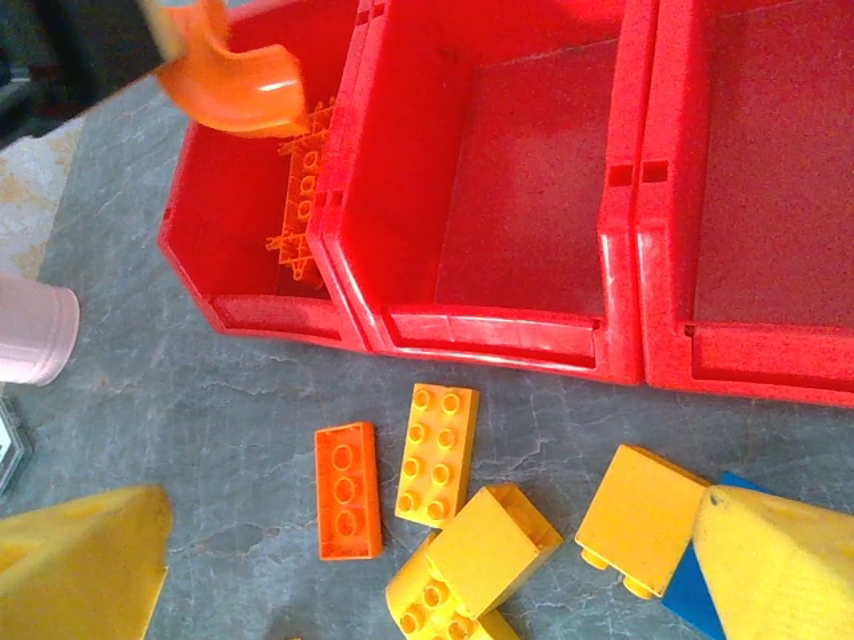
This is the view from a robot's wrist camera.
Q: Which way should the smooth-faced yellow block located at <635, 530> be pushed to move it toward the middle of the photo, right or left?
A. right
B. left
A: B.
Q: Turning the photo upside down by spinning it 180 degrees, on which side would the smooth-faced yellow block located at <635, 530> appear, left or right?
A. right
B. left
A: B.
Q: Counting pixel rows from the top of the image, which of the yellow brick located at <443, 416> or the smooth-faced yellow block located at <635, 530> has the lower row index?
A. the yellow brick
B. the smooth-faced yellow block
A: A.
